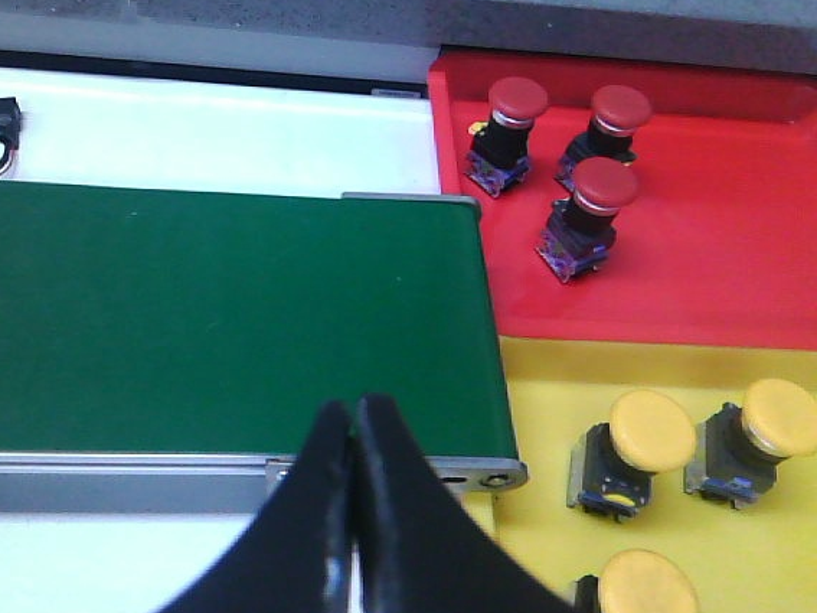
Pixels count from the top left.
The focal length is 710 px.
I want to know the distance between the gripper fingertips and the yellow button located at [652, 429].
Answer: approx. 23.6 centimetres
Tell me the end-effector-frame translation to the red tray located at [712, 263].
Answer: right: 23.3 centimetres, down: 9.7 centimetres and forward: 34.6 centimetres
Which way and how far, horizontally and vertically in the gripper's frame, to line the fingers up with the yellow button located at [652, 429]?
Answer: right: 12.7 centimetres and down: 10.7 centimetres
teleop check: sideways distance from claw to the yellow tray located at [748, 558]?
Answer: right: 19.3 centimetres
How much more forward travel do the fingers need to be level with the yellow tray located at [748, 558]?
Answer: approx. 18.5 centimetres
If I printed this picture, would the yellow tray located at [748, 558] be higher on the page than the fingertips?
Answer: no
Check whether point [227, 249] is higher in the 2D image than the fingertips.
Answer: yes
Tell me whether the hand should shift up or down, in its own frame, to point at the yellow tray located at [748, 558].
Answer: down
